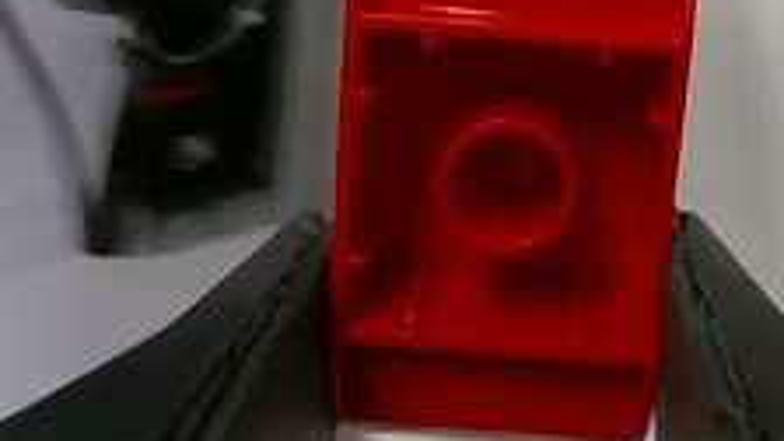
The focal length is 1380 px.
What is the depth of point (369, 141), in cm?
12.7
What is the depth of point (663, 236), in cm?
12.8
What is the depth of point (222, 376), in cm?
9.6
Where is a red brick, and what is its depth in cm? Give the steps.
Location: (512, 68)
Endpoints: (345, 42), (686, 71)
Apparent size = √((686 − 345)² + (71 − 42)²) = 342 px
Actual size ≈ 3.1 cm
Depth = focal length × actual size / apparent size = 1380 × 3.1 / 342 = 12.5 cm
